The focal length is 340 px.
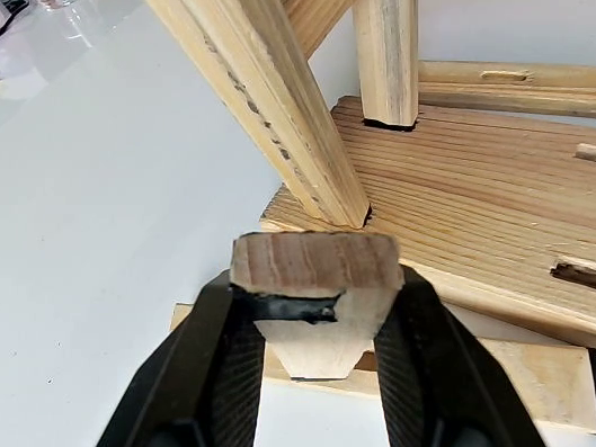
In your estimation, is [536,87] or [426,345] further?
[536,87]

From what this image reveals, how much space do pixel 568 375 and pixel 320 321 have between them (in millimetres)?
129

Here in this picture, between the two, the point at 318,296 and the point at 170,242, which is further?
the point at 170,242

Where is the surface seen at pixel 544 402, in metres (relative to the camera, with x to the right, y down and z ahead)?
(0.100, 0.072, 0.131)

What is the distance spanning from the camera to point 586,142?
200 mm

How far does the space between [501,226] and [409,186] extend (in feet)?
0.186

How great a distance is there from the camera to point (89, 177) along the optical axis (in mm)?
324

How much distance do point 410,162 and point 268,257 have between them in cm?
17.9

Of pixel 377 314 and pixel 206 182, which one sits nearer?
pixel 377 314

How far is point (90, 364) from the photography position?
209 millimetres

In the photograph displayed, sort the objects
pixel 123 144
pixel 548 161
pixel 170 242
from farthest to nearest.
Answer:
pixel 123 144 → pixel 170 242 → pixel 548 161

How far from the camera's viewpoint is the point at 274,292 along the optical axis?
2.63 inches

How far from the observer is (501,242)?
17.2cm

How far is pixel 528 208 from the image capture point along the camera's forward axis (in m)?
0.181

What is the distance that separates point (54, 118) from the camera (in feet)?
1.336

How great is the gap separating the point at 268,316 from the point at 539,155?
0.206m

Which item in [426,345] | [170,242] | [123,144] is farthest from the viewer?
[123,144]

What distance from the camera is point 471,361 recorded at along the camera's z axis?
5.9cm

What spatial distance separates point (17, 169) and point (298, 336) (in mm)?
405

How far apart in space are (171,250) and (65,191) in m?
0.145

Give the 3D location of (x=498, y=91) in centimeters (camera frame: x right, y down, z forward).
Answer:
(14.2, -9.3, 24.5)

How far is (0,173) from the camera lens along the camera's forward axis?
0.361 m

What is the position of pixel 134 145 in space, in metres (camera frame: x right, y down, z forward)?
(-0.157, -0.074, 0.339)
